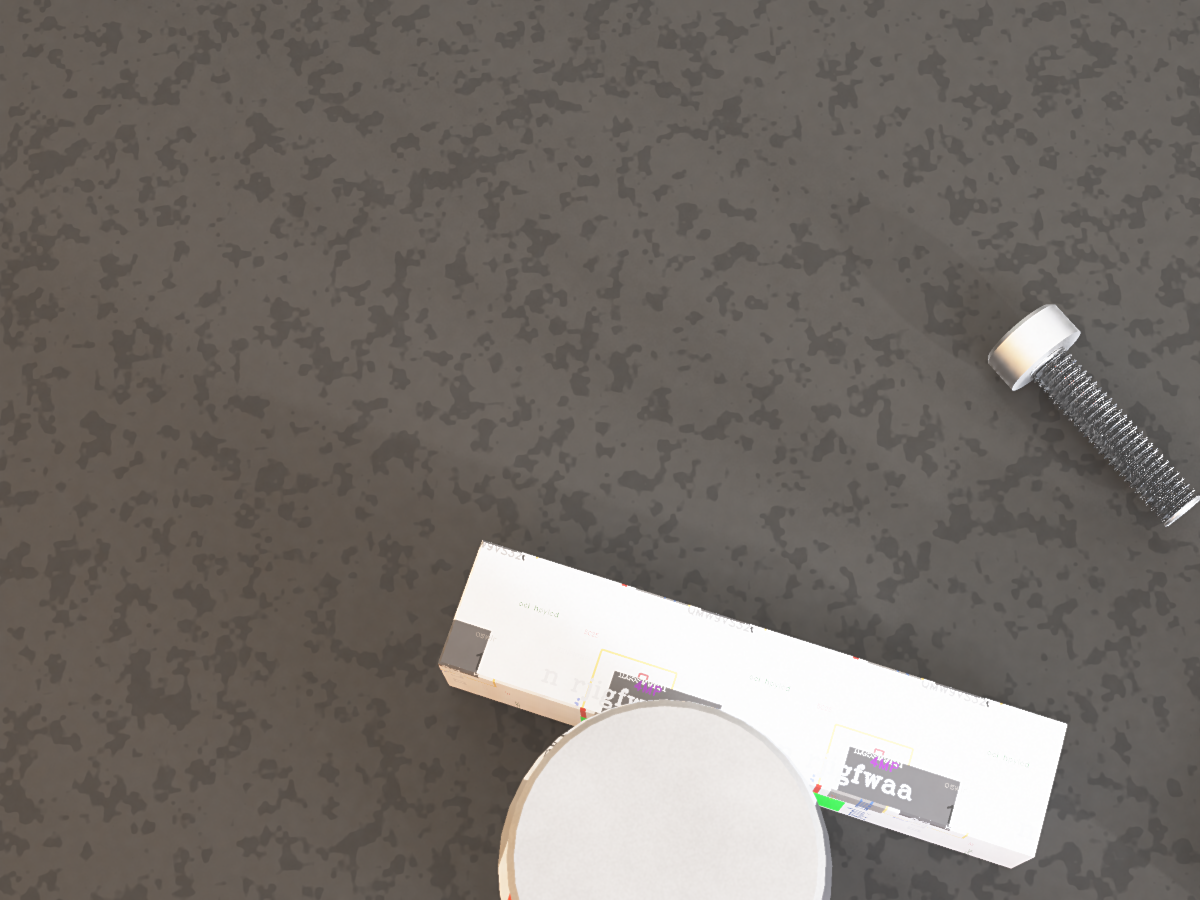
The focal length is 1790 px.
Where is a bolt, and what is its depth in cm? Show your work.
Pixel: (1086, 405)
Opposite edges: (1015, 326), (1182, 514)
Span in pixels = √((1182 − 1015)² + (514 − 326)²) = 251 px
Actual span ≈ 8.4 cm
Depth = focal length × actual span / span in pixels = 1790 × 8.4 / 251 = 59.9 cm
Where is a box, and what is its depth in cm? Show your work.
Pixel: (771, 682)
Opposite edges: (458, 608), (1047, 799)
Span in pixels = √((1047 − 458)² + (799 − 608)²) = 619 px
Actual span ≈ 19.3 cm
Depth = focal length × actual span / span in pixels = 1790 × 19.3 / 619 = 55.8 cm
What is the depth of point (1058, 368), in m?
0.614
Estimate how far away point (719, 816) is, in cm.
44.3
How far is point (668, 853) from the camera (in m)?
0.440
